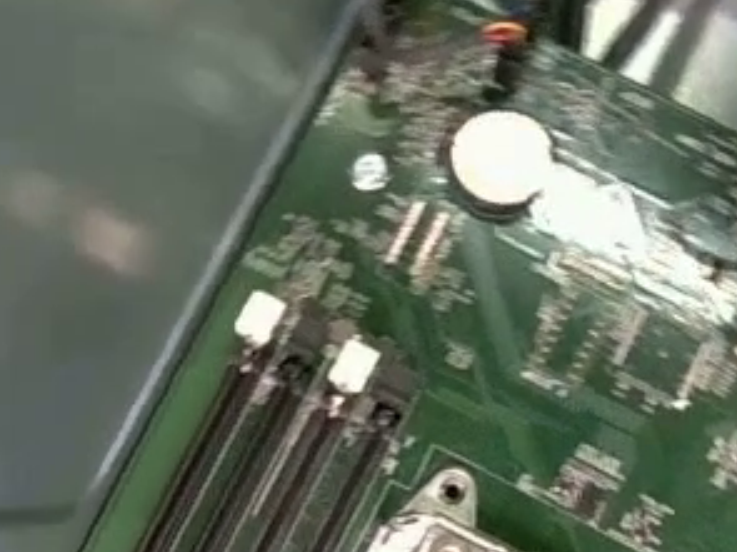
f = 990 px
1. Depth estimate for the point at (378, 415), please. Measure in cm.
19.3
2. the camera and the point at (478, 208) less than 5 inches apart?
No.
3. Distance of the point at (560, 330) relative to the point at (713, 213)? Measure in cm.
4.1
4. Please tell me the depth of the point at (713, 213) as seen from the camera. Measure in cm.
21.4
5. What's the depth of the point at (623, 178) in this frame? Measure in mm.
216
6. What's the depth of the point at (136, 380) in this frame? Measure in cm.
19.2
